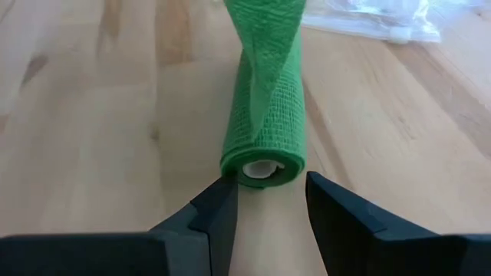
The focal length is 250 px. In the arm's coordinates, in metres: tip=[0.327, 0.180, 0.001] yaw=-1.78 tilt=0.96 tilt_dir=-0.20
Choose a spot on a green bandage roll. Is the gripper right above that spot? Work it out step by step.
Green bandage roll: pixel (263, 156)
Going straight down, the gripper lands at: (273, 180)
Error right in the picture ≈ -0.005 m
Error up in the picture ≈ 0.003 m
Picture right, in the arm's axes = (cos(yaw), sin(yaw)) = (cos(-1.78), sin(-1.78)) = (-0.208, -0.978)
Picture up, in the arm's axes = (-sin(yaw), cos(yaw)) = (0.978, -0.208)
Move = error right × picture right + error up × picture up = -0.005 × (-0.208, -0.978) + 0.003 × (0.978, -0.208) = (0.004, 0.004) m
Target = tip + move = (0.327, 0.180) + (0.004, 0.004) = (0.331, 0.184) m
Distance to move = √(0.004² + 0.004²) = 0.006 m
Lined up (within 0.02 m)? 0.006 < 0.02, so yes
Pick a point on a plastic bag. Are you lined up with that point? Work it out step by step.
Plastic bag: pixel (393, 20)
Going straight down, the gripper lands at: (273, 180)
Error right in the picture ≈ 0.108 m
Error up in the picture ≈ 0.151 m
Picture right, in the arm's axes = (cos(yaw), sin(yaw)) = (cos(-1.78), sin(-1.78)) = (-0.208, -0.978)
Picture up, in the arm's axes = (-sin(yaw), cos(yaw)) = (0.978, -0.208)
Move = error right × picture right + error up × picture up = 0.108 × (-0.208, -0.978) + 0.151 × (0.978, -0.208) = (0.125, -0.137) m
Target = tip + move = (0.327, 0.180) + (0.125, -0.137) = (0.452, 0.043) m
Distance to move = √(0.125² + (-0.137)²) = 0.185 m
Lined up (within 0.02 m)? 0.185 ≥ 0.02, so no
